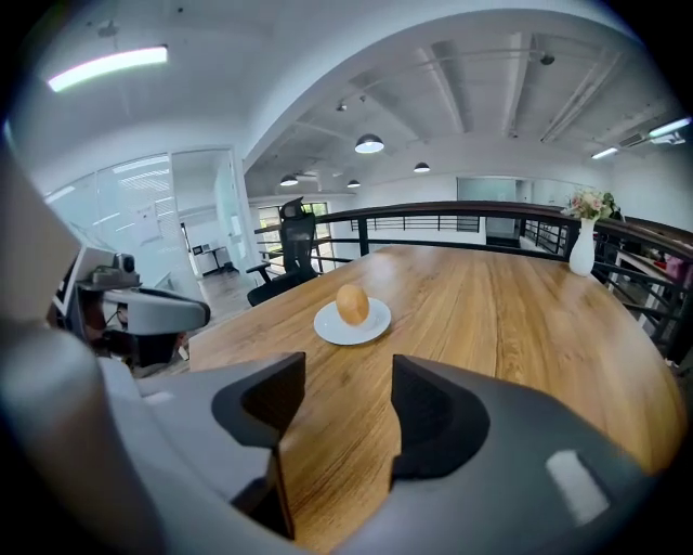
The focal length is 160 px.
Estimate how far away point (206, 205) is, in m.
3.673
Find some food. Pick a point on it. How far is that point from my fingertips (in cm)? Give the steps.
Where the fingertips would meet: at (337, 351), depth ≈ 10.7 cm
Food: at (352, 304), depth ≈ 28.1 cm
Ahead = object depth - fingertip depth = 28.1 - 10.7 = 17.4 cm
Right of the fingertips ≈ 1.5 cm
Down from the fingertips ≈ -0.2 cm
Distance = √(ahead² + right² + down²) = √(17.4² + 1.5² + (-0.2)²) = 17.5 cm
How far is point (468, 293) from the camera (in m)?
0.351
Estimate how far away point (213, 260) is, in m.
4.312
